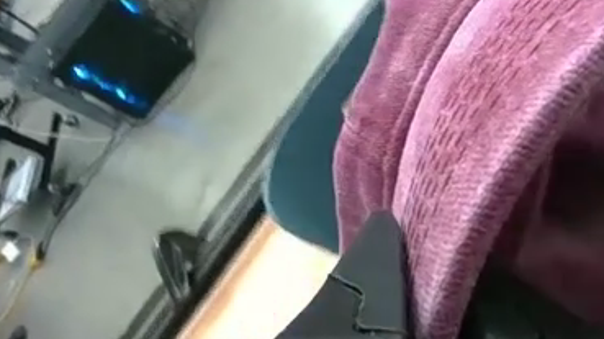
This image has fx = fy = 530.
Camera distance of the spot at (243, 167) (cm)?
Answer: 227 centimeters
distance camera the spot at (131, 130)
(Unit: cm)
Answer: 318 centimeters
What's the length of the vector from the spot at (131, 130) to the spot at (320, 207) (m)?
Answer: 3.06 meters
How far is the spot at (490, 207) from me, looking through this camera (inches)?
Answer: 3 inches
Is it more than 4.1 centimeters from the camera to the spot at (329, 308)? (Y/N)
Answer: Y
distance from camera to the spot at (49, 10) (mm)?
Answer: 3137 millimeters
